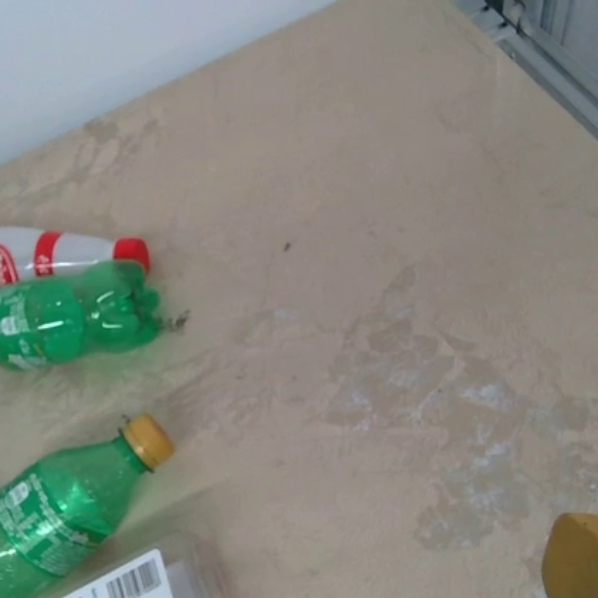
**Scanning upward from the bottom edge of the image, which of the yellow cap at x=144, y=433 or the red cap at x=128, y=249 do you hit first?
(A) the red cap
(B) the yellow cap**
B

**Annotating this image, I draw a line starting at the gripper and ending at the yellow cap at x=144, y=433. Does it head left or right?
(A) right
(B) left**
B

**Measuring sideways from the red cap at x=128, y=249, which edge of the frame, left or right, could a ruler reach only in the longest distance?
(A) right
(B) left**
A

**If you swept your gaze across the photo from one side edge to the other, which edge, left or right, should you start from to reach the yellow cap at x=144, y=433 as early as possible?
(A) left
(B) right**
A

